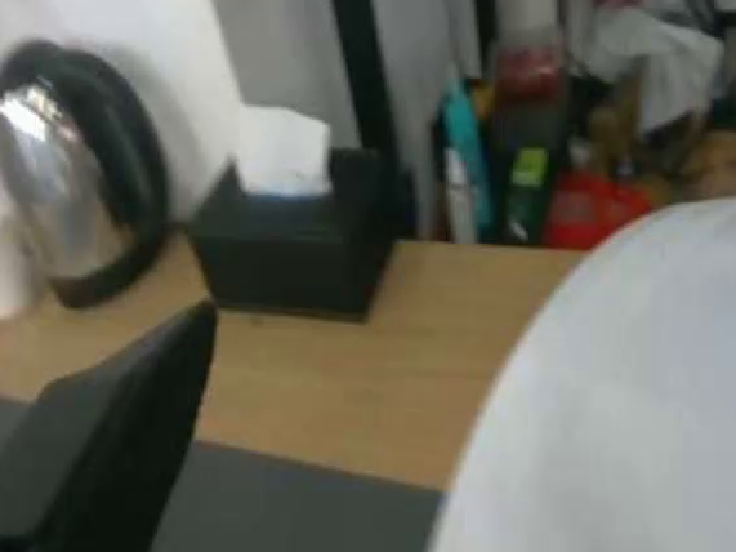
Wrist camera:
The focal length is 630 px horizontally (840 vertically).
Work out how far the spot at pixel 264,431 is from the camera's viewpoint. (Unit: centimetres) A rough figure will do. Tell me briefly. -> Approximately 63 centimetres.
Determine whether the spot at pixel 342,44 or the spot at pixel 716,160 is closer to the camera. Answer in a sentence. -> The spot at pixel 342,44 is the nearer one.
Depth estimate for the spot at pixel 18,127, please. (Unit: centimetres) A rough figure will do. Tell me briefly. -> Somewhere near 73 centimetres.
